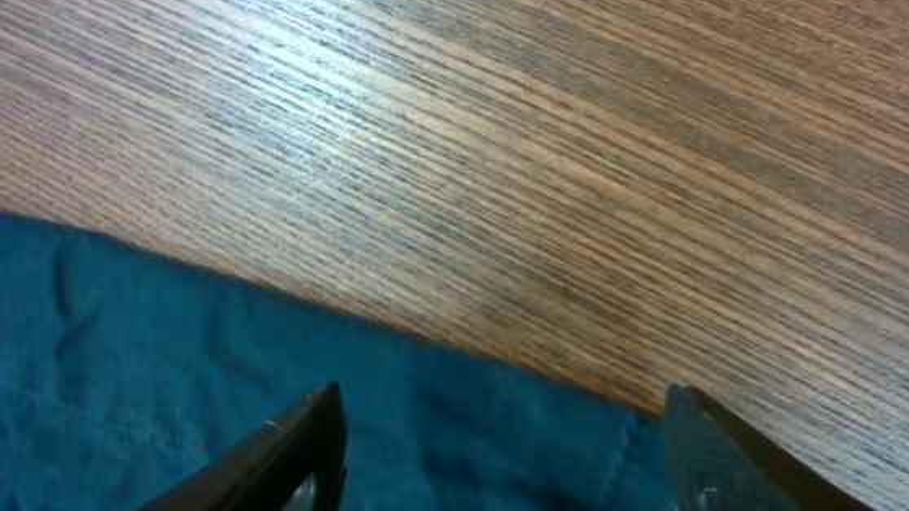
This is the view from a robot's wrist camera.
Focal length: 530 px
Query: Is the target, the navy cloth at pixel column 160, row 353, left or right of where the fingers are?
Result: left
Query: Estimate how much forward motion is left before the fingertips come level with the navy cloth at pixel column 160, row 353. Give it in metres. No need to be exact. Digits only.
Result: 0.03
